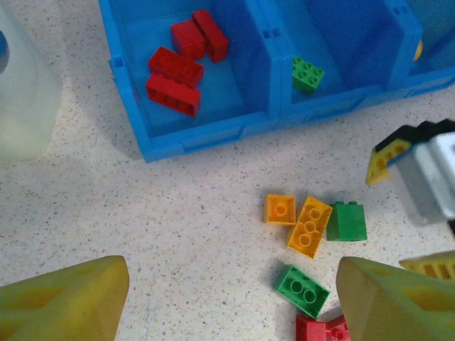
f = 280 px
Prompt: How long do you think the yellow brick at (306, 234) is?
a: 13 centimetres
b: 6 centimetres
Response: b: 6 centimetres

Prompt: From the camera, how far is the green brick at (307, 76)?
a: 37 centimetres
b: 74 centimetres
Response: a: 37 centimetres

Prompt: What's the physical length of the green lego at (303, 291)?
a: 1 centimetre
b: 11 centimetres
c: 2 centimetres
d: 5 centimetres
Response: d: 5 centimetres

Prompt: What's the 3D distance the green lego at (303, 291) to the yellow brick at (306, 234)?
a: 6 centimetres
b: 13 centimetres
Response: a: 6 centimetres

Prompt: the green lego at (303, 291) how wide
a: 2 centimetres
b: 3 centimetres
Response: b: 3 centimetres

